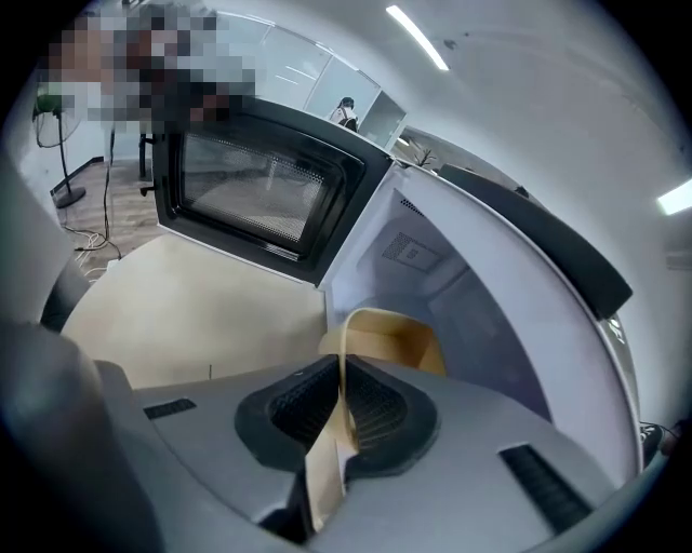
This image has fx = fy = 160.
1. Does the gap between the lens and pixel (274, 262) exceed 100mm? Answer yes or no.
yes
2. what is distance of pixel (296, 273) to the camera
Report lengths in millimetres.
roughly 279mm
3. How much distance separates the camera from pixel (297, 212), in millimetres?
roughly 220mm
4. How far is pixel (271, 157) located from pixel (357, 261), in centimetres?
roughly 18.9cm
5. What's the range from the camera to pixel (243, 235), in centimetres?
roughly 23.3cm
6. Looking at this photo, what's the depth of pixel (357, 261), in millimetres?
roughly 259mm
